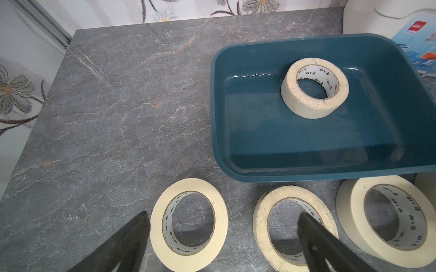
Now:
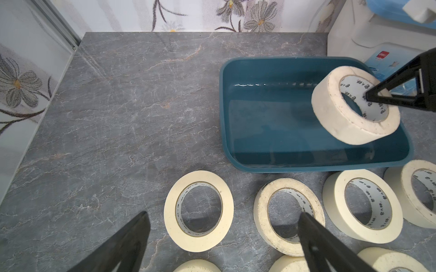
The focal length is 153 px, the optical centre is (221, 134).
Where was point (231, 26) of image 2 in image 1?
[228, 9]
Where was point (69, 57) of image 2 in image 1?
[61, 57]
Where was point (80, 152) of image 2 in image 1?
[69, 159]
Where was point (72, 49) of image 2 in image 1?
[65, 49]
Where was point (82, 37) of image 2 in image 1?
[72, 36]
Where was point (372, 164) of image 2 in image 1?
[399, 170]
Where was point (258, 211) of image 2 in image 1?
[256, 225]
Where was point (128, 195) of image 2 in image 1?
[117, 204]
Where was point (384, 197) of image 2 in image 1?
[416, 208]
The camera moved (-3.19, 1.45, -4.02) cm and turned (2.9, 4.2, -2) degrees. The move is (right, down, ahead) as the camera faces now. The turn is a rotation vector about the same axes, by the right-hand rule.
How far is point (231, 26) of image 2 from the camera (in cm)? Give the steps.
Match in image 1: (228, 9)
Lens distortion: small, but non-square pixels can throw off triangulation
Depth ≈ 49.2 cm
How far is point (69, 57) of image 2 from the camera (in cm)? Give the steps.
Match in image 1: (61, 57)
Lens distortion: small, but non-square pixels can throw off triangulation
Depth ≈ 47.4 cm
